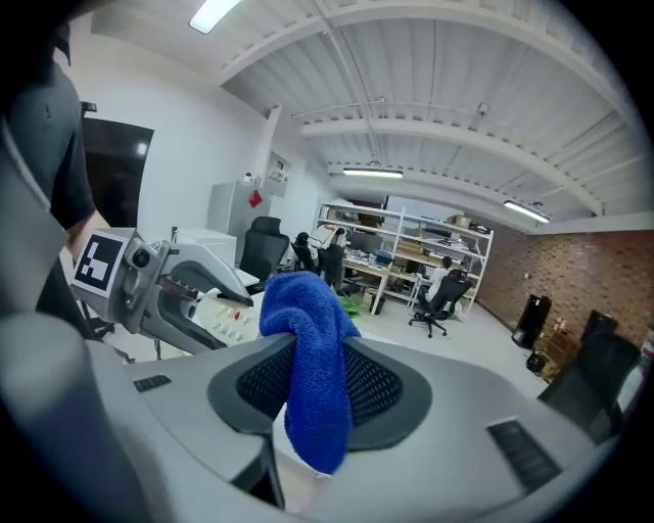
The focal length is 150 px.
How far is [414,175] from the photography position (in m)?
2.759

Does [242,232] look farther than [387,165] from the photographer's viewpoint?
No

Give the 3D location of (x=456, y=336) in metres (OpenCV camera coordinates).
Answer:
(2.238, 1.309, 1.936)

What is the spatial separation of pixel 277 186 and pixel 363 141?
1714mm

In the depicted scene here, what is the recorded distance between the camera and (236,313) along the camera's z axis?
0.422ft

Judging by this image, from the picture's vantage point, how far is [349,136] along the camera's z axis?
2.226 m

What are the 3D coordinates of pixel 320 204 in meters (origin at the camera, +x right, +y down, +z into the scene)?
(-0.054, -1.316, 3.655)

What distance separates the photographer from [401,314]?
2.543m

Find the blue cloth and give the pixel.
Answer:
[310, 372]

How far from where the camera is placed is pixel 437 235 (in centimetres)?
302.2

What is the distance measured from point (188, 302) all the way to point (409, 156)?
3.399 meters

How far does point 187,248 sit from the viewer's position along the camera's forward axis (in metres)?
0.131

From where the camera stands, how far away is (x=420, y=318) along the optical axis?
2256mm

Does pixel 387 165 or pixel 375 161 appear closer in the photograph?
pixel 375 161

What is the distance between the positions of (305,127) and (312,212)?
5.882 feet

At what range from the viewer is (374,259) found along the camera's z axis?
274.4 cm

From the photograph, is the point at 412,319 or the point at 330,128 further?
the point at 412,319

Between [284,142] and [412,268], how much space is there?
3.613m
